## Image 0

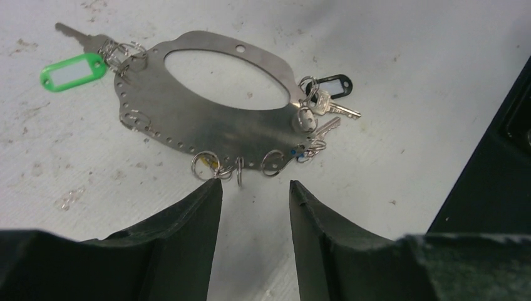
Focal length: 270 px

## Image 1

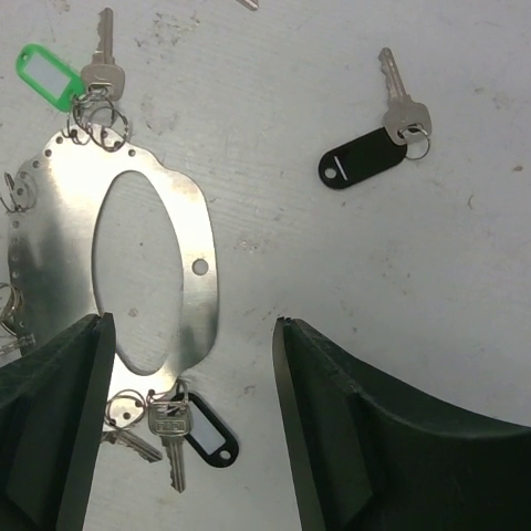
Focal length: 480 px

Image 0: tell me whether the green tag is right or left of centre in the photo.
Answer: left
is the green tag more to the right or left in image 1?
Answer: left
